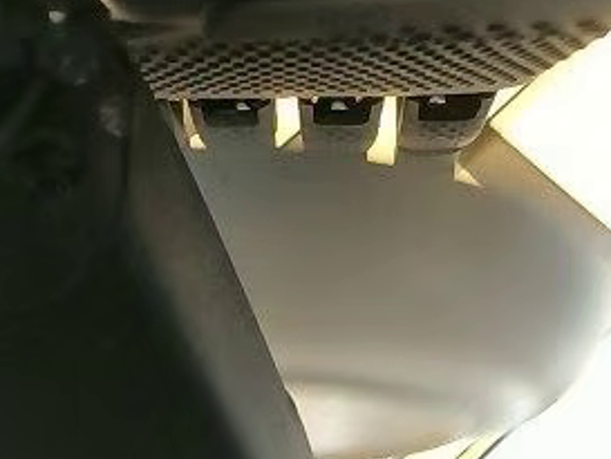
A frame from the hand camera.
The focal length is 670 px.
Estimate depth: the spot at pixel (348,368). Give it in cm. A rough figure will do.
About 13 cm.
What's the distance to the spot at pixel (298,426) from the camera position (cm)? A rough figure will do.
About 8 cm.
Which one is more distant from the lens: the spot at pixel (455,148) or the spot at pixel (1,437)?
The spot at pixel (455,148).
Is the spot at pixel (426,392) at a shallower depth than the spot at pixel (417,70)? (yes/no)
No.
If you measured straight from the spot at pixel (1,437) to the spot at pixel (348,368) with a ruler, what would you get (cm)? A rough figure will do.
About 8 cm.
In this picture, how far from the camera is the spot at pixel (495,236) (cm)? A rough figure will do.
About 13 cm.
